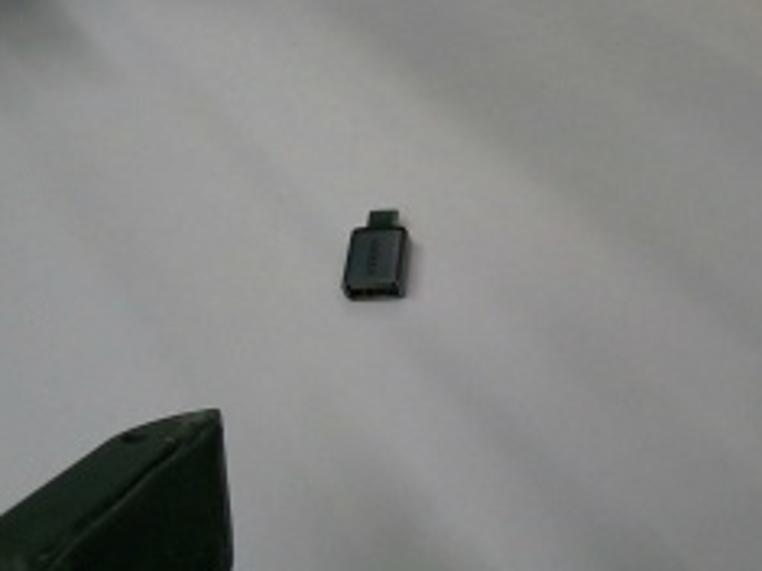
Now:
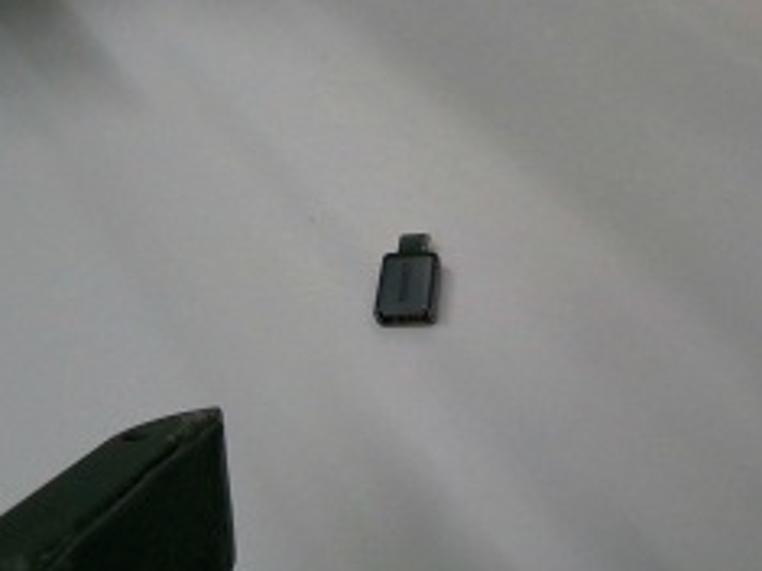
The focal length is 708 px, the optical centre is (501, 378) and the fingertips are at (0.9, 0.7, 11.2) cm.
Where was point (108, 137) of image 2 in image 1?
[82, 118]
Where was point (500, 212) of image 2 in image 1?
[471, 189]
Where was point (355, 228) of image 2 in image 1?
[324, 205]
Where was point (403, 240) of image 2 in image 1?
[373, 215]
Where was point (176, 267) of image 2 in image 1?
[144, 245]
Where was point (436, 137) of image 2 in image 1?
[406, 118]
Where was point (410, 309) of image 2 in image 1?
[378, 283]
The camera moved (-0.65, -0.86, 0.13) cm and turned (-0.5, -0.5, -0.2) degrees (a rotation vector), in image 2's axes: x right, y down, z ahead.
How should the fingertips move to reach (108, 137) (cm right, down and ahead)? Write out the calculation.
In image 1: (82, 118)
Lens distortion: small
Corrected for the turn = (82, 118) rotated by (0.5, 0.5, 0.2) degrees = (90, 111)
Disparity in y = 111 - 137 = -26 px
Pixels from centre = 111 - 378 = -267 px
Depth = (focal length * move down - pixels from centre * move ahead) / disparity = (708 * (-0.86) - (-267) * 0.13) / (-26) = (-608.88 - (-34.71)) / (-26) = -574.17 / (-26) = 22.1 cm
Right of the camera ≈ -12.4 cm
Down from the camera ≈ -7.6 cm
From the fingertips = (right, down, depth) - fingertips = (-12.4, -7.6, 22.1) - (0.9, 0.7, 11.2) = (-13.3, -8.3, 10.9) cm
Between the fingers? no
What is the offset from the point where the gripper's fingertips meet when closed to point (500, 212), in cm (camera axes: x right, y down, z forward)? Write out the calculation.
In image 1: (471, 189)
Lens distortion: small
Corrected for the turn = (471, 189) rotated by (0.5, 0.5, 0.2) degrees = (478, 182)
Disparity in y = 182 - 212 = -30 px
Pixels from centre = 182 - 378 = -196 px
Depth = (focal length * move down - pixels from centre * move ahead) / disparity = (708 * (-0.86) - (-196) * 0.13) / (-30) = (-608.88 - (-25.48)) / (-30) = -583.4 / (-30) = 19.4 cm
Right of the camera = (x - centre x) * depth / focal length = (500 - 501) * 19.4 / 708 = 0.0 cm
Down from the camera = (y - centre y) * depth / focal length = (212 - 378) * 19.4 / 708 = -4.5 cm
From the fingertips = (right, down, depth) - fingertips = (0.0, -4.5, 19.4) - (0.9, 0.7, 11.2) = (-0.9, -5.2, 8.2) cm
Between the fingers? no
